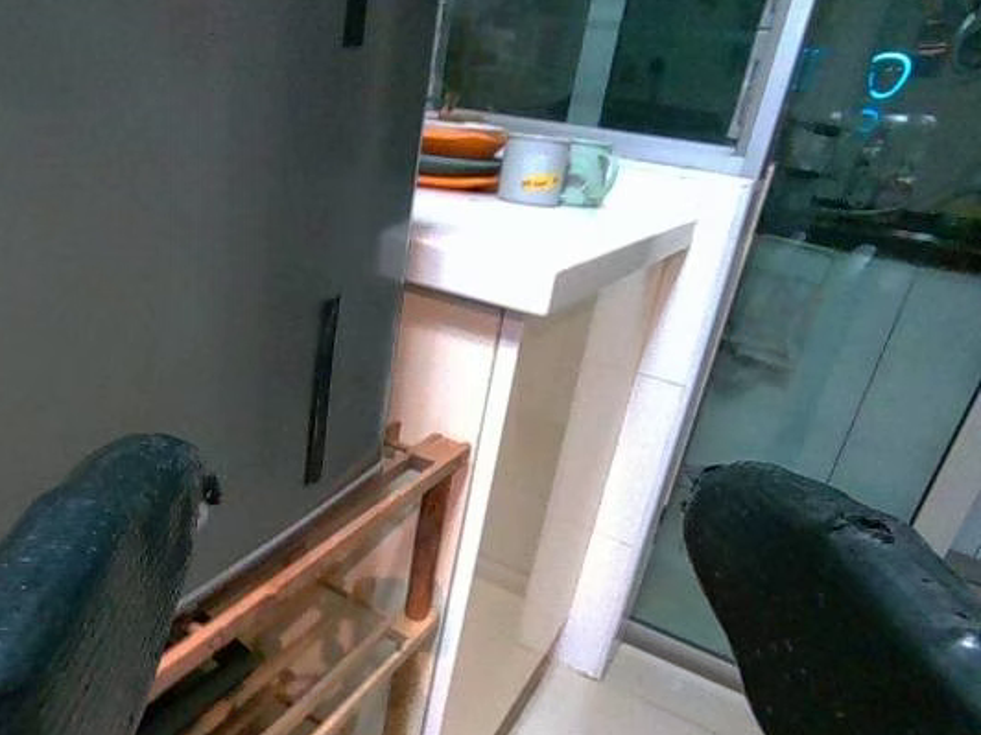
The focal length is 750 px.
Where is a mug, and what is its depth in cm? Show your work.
Position in the image: (594, 166)
Edge pixels: (568, 171), (615, 178)
Apparent span = sqrt((615 - 568)^2 + (178 - 171)^2) = 48 px
True span: about 6.2 cm
Distance = focal length * true span / apparent span = 750 * 6.2 / 48 = 96.9 cm
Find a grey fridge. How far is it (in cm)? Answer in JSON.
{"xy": [106, 203], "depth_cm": 27.2}
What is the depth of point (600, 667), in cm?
123.4
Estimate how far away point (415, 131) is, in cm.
44.0
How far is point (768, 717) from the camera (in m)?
0.083
